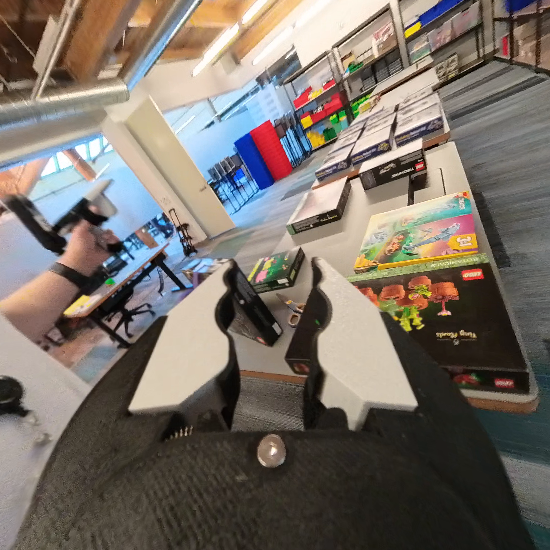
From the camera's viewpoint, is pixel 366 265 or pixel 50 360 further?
pixel 366 265

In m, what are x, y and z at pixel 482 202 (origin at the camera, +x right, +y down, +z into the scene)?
(1.497, -0.519, 1.765)

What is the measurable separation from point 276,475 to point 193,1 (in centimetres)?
460.3

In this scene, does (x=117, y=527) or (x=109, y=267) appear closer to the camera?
(x=117, y=527)

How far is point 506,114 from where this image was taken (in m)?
2.705

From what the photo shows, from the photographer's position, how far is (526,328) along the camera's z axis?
1.007 metres

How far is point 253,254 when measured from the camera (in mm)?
3232

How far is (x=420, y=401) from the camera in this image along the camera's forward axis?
6.2cm

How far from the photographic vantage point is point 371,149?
4.707 ft

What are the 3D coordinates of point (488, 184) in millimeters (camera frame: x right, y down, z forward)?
(1651, -696, 1899)

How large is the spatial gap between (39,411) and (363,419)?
50.4cm

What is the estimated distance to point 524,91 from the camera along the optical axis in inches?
115.47

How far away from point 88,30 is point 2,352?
179.28 inches

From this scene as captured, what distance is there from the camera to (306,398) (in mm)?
619

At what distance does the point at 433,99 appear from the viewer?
158.9 cm

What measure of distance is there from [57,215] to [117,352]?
221.7 centimetres

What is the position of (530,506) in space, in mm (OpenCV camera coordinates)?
(716, 649, 661)

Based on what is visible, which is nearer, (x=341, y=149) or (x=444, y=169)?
(x=444, y=169)

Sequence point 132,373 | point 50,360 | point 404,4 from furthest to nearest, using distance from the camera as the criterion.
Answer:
point 404,4, point 50,360, point 132,373

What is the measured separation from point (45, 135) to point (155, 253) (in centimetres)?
246.9

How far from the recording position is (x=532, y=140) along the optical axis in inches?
81.36

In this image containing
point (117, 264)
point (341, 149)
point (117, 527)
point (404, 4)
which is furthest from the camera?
point (404, 4)

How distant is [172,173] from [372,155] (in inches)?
158.89
